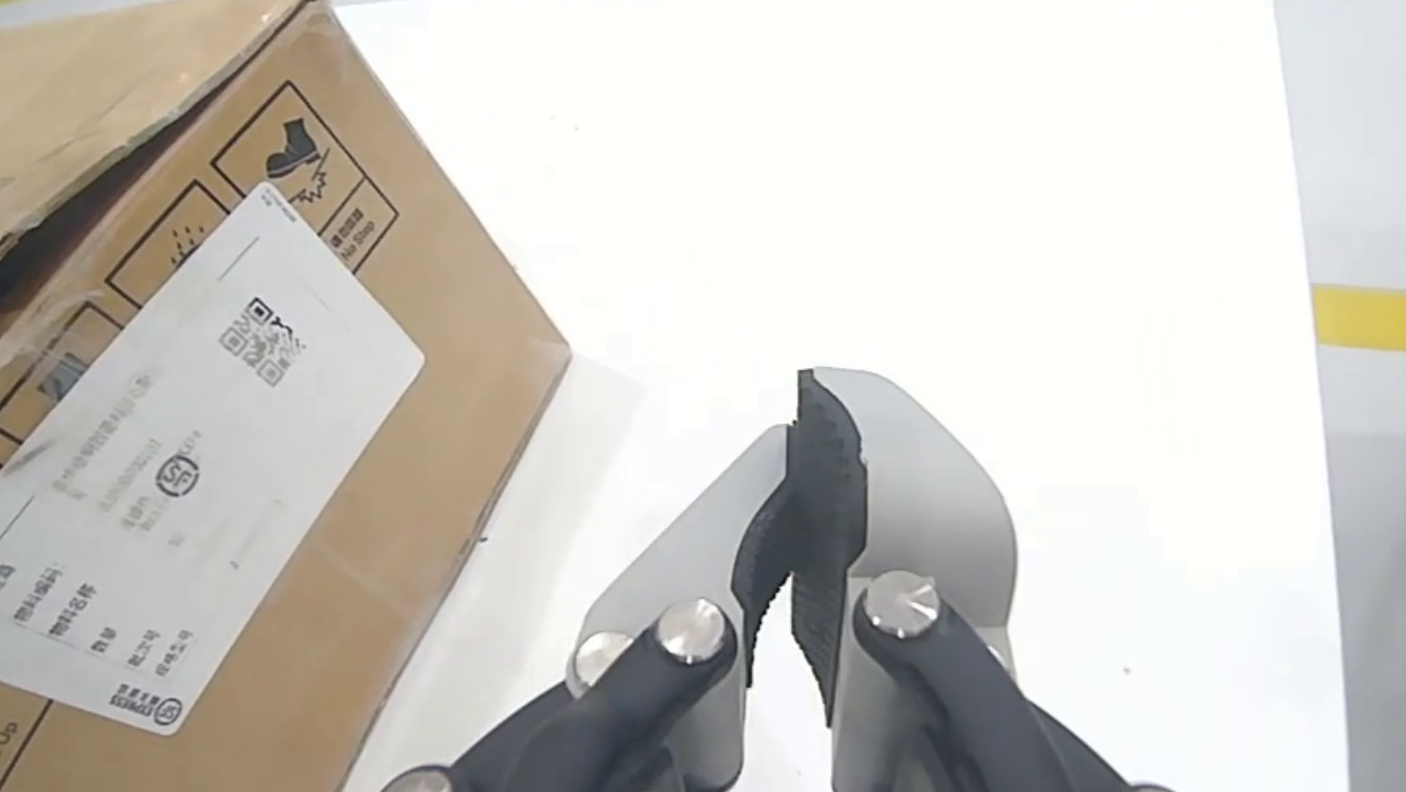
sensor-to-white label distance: 18.1 cm.
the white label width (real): 7.4 cm.
